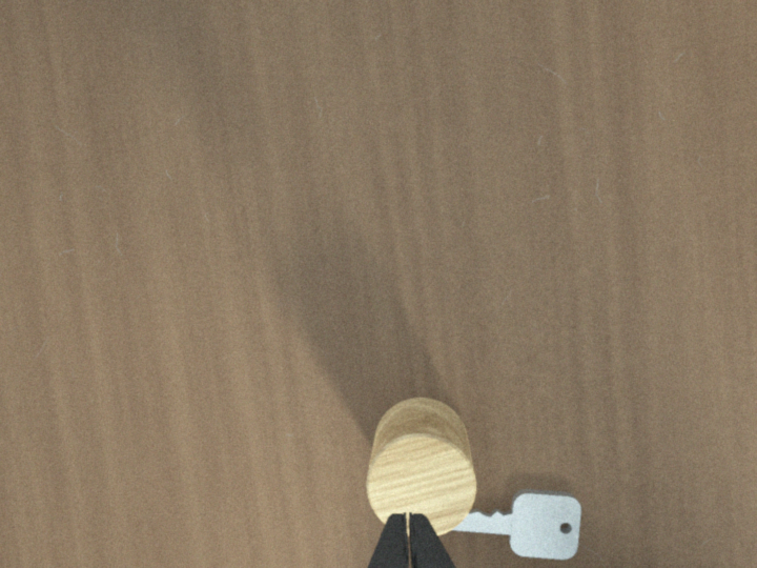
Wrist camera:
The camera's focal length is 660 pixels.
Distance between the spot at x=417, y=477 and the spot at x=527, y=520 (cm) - 5.5 cm
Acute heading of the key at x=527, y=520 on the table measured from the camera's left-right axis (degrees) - 3°
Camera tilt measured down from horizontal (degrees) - 82°
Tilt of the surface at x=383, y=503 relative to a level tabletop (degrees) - 0°
